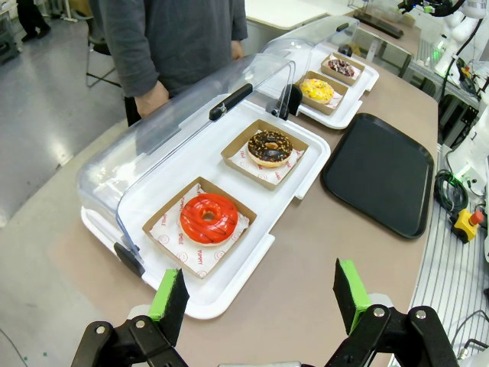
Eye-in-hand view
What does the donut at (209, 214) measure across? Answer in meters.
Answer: 0.088 m.
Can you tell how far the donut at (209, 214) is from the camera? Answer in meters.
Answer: 0.450 m.
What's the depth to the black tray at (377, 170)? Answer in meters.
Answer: 0.607 m.
